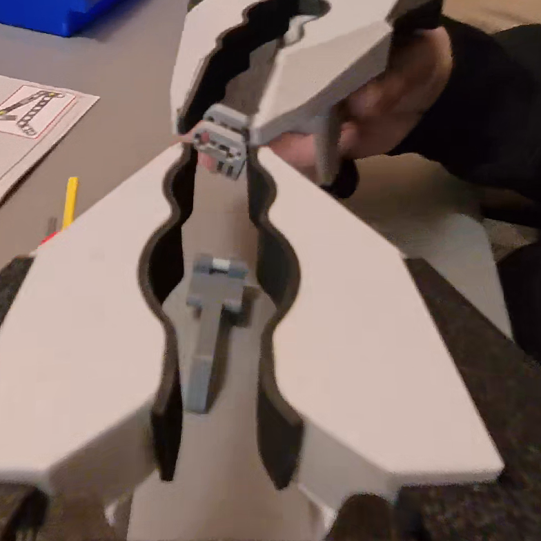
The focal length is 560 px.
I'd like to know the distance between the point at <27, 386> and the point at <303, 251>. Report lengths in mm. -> About 50 mm.
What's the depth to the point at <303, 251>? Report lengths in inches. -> Somewhere near 3.9 in.
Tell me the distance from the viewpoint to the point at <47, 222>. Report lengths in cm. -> Around 27.6 cm.
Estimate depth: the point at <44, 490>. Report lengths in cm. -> Depth: 6.4 cm.
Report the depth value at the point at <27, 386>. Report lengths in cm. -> I'd say 7.3 cm.
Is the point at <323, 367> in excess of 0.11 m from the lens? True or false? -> False
